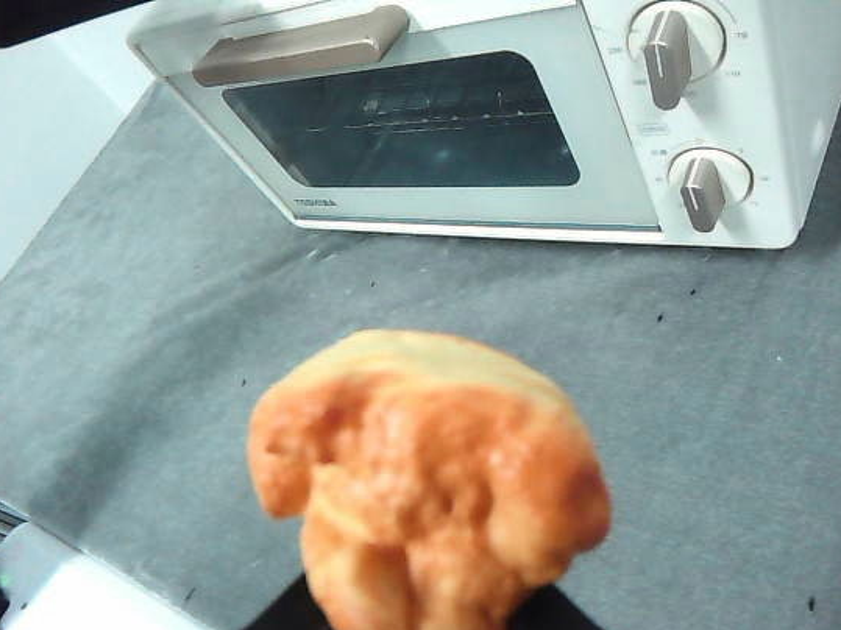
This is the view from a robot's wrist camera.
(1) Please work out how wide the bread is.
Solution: approx. 3.9 cm
